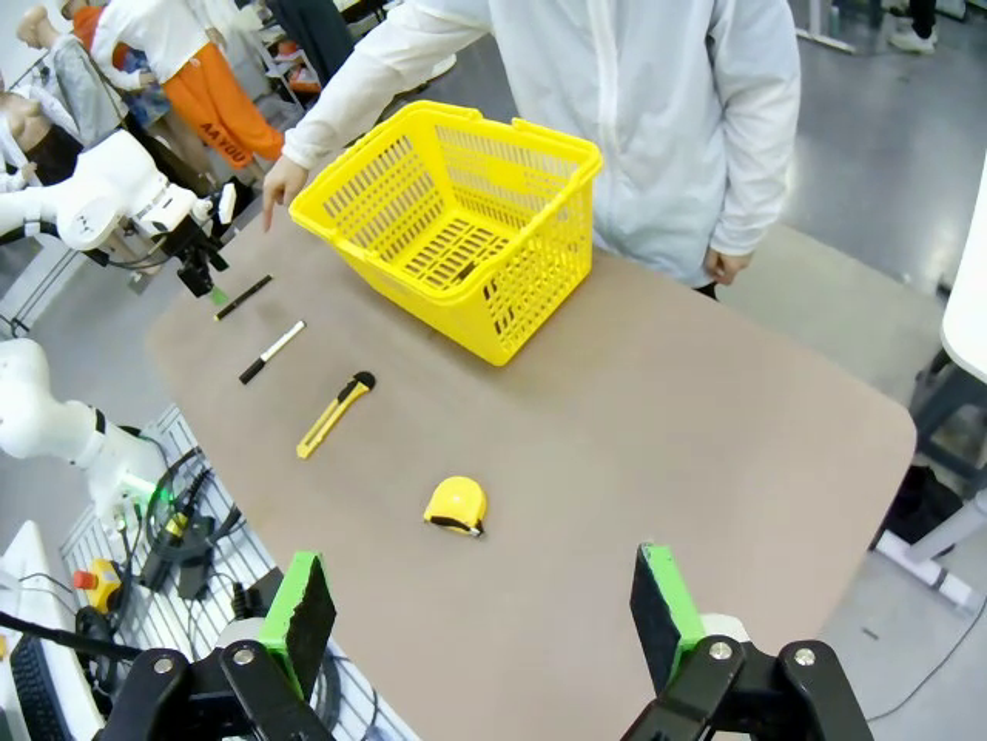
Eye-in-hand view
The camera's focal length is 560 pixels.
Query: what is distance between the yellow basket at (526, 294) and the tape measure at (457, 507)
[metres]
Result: ~0.244 metres
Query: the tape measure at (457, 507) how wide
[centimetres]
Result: ~6.2 centimetres
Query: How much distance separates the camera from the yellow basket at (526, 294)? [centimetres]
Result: ~61.7 centimetres
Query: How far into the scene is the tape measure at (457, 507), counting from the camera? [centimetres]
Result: ~58.5 centimetres
